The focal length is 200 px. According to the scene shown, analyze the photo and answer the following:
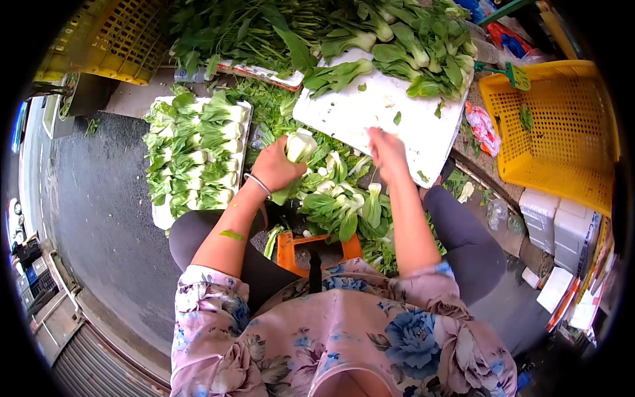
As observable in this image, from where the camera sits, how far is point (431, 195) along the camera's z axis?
57.7 centimetres

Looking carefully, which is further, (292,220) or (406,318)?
(292,220)

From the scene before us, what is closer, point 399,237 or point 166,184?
point 399,237

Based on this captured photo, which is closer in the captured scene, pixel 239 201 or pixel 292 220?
pixel 239 201

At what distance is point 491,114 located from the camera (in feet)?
1.619

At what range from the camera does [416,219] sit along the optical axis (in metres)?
0.331

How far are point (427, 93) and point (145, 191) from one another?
3.829ft

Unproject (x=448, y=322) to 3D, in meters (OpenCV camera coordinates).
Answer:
(0.134, 0.119, 0.154)

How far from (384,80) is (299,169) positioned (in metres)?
0.366

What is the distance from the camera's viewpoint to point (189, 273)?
0.250 meters

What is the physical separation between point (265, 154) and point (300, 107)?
0.201 m

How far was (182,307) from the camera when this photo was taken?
0.213 meters

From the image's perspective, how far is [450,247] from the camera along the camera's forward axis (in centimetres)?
42.6

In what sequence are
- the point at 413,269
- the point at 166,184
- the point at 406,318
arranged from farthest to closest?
the point at 166,184 → the point at 413,269 → the point at 406,318

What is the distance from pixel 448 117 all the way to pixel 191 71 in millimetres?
833

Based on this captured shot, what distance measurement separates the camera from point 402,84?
452mm

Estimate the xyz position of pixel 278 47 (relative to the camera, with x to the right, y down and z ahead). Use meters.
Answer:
(-0.102, -0.404, 0.391)

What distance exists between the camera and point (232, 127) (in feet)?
1.713

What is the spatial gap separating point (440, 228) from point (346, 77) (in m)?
0.460

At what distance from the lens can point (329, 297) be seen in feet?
0.978

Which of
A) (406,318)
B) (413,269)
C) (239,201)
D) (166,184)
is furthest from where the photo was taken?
(166,184)

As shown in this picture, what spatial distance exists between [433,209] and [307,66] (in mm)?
521

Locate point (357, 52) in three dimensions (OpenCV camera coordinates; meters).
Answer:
(0.103, -0.414, 0.421)
